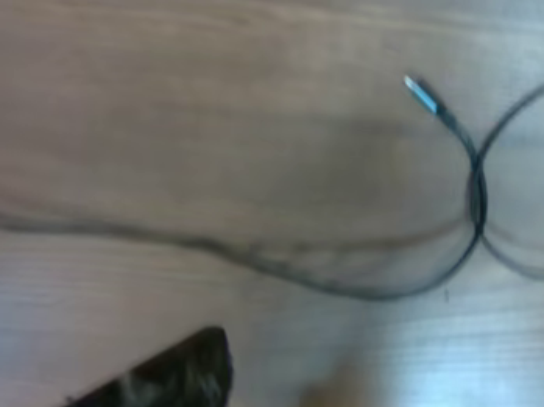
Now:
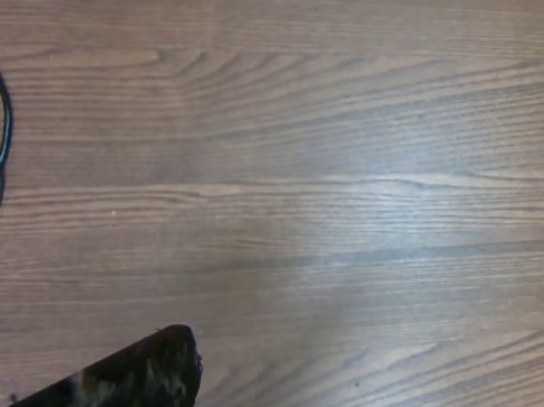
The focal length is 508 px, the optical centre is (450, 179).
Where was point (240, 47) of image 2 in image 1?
out of view
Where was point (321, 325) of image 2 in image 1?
[410, 217]
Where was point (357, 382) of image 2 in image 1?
[446, 296]
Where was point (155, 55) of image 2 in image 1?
out of view
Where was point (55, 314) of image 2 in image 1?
[105, 143]
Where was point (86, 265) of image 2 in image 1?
[137, 91]
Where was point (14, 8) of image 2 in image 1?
out of view
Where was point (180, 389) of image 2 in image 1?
on the gripper
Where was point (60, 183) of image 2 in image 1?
out of view
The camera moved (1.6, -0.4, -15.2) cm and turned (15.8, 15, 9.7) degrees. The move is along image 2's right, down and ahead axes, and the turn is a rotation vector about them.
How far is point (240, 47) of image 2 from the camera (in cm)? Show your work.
Match in image 1: out of view, so can't triangulate
Estimated depth ≈ 47.7 cm
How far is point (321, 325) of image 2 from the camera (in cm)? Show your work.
Match in image 1: (410, 217)
Lens distortion: small
With the camera's turn undone = (410, 217) rotated by (-15.8, -15, -9.7) degrees = (283, 391)
Disparity in y = 391 - 325 = 66 px
Pixels from centre = 391 - 179 = 212 px
Depth = (focal length · move down - pixels from centre · move ahead) / disparity = (508 · (-0.4) - 212 · (-15.2)) / 66 = (-203.2 - (-3222.4)) / 66 = 3019.2 / 66 = 45.7 cm
